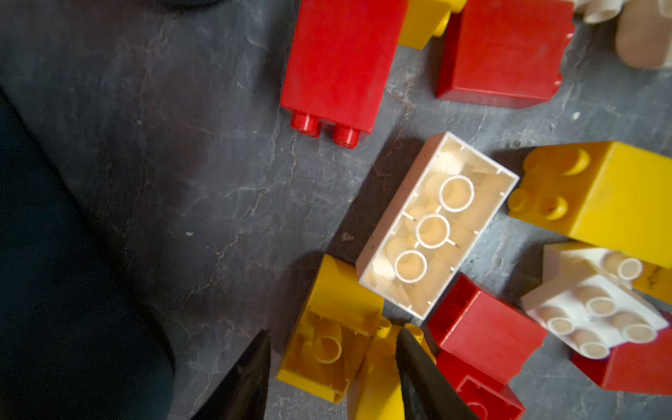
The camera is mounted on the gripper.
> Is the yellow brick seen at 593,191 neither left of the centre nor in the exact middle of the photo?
Yes.
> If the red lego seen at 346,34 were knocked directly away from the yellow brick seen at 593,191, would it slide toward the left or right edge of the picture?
Left.
